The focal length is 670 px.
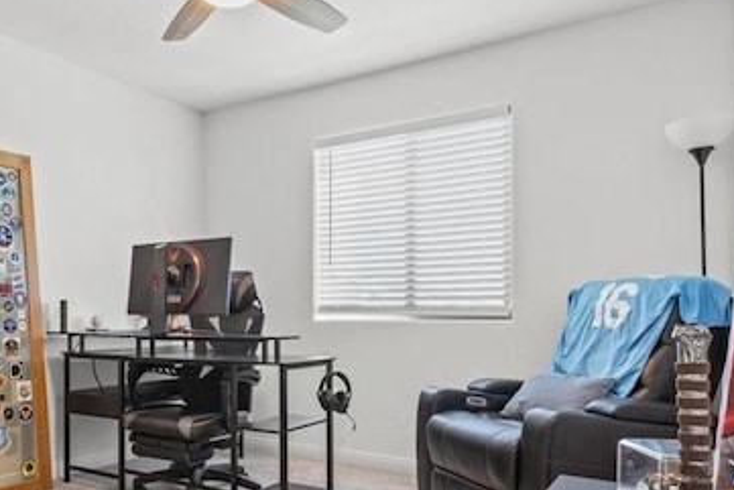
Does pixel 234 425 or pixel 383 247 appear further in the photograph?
pixel 383 247

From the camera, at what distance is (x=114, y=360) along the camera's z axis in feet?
12.5

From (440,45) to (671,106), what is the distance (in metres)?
1.25

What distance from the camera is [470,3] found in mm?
3602

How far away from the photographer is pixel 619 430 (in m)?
2.53

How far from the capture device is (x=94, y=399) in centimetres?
355

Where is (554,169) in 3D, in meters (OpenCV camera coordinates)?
(0.99, -0.39, 3.95)

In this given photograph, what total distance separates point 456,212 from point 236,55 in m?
1.62

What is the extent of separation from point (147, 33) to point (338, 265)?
1.88 meters

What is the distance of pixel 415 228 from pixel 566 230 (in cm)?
89

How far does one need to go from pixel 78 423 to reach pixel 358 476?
1774mm

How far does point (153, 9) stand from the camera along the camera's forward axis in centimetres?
345

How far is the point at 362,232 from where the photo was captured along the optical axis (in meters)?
4.53

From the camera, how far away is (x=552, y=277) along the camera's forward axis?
390 centimetres

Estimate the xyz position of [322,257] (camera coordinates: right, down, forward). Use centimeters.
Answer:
(-32, 9, 464)

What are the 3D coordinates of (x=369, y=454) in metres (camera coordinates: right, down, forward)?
(0.01, 1.34, 4.26)

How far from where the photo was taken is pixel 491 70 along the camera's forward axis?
4.15 metres

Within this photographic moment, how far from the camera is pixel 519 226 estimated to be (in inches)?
158

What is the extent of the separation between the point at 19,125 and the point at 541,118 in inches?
116

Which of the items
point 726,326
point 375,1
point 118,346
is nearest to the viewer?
point 726,326

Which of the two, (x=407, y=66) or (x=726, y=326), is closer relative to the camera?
(x=726, y=326)

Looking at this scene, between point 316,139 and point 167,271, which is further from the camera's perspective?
point 316,139

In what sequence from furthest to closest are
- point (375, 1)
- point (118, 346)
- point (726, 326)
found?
point (118, 346), point (375, 1), point (726, 326)
